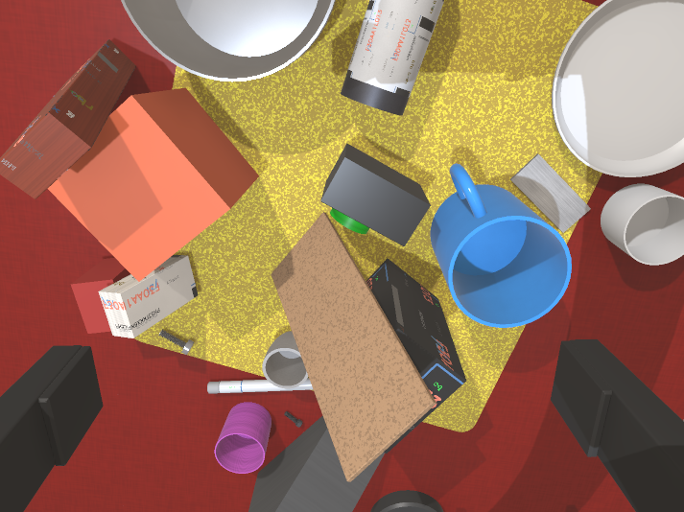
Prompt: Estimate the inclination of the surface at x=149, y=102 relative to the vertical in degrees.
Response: 0

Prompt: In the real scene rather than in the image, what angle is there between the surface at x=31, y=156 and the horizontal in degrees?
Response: 19

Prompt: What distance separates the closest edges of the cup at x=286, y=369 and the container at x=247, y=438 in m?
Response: 0.06

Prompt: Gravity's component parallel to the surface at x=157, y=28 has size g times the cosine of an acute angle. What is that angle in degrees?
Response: 10

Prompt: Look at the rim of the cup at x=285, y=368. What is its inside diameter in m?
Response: 0.04

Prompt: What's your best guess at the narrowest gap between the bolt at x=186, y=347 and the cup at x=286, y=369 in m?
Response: 0.08

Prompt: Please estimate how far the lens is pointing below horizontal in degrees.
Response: 69

